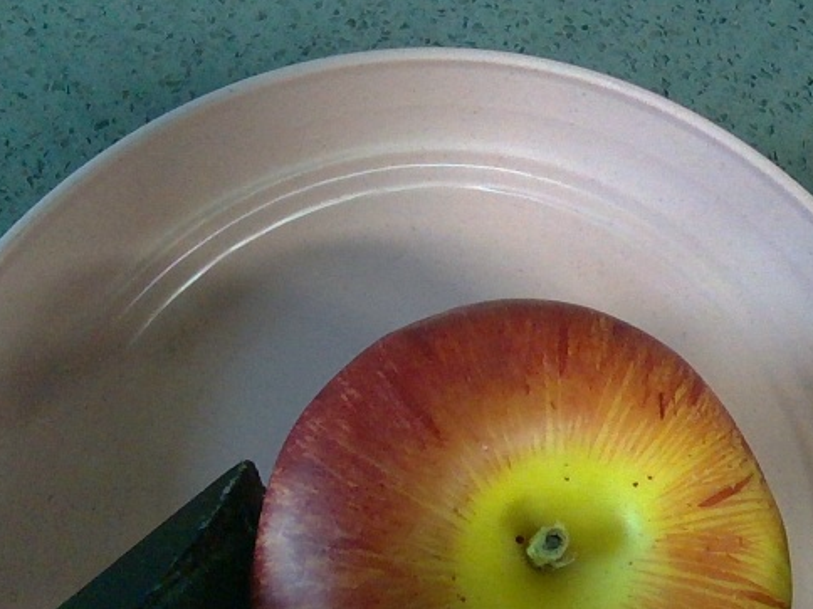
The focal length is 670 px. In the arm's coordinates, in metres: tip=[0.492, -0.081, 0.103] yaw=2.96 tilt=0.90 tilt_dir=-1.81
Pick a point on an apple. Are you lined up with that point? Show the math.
Apple: pixel (524, 525)
Spot straight below the gripper: (532, 471)
Error right in the image ≈ -0.004 m
Error up in the image ≈ -0.010 m
Image right, in the arm's axes = (cos(yaw), sin(yaw)) = (cos(2.96), sin(2.96)) = (-0.984, 0.181)
Image up, in the arm's axes = (-sin(yaw), cos(yaw)) = (-0.181, -0.984)
Move = error right × image right + error up × image up = -0.004 × (-0.984, 0.181) + (-0.010) × (-0.181, -0.984) = (0.006, 0.009) m
Goal = tip + move = (0.492, -0.081) + (0.006, 0.009) = (0.498, -0.072) m
Distance to move = √(0.006² + 0.009²) = 0.011 m
Lined up (within 0.02 m)? 0.011 < 0.02, so yes
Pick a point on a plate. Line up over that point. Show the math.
Plate: pixel (140, 344)
Spot straight below the gripper: (532, 471)
Error right in the image ≈ -0.076 m
Error up in the image ≈ 0.030 m
Image right, in the arm's axes = (cos(yaw), sin(yaw)) = (cos(2.96), sin(2.96)) = (-0.984, 0.181)
Image up, in the arm's axes = (-sin(yaw), cos(yaw)) = (-0.181, -0.984)
Move = error right × image right + error up × image up = -0.076 × (-0.984, 0.181) + 0.030 × (-0.181, -0.984) = (0.069, -0.043) m
Goal = tip + move = (0.492, -0.081) + (0.069, -0.043) = (0.561, -0.124) m
Distance to move = √(0.069² + (-0.043)²) = 0.081 m
Lined up before the move (within 0.02 m)? 0.081 ≥ 0.02, so no
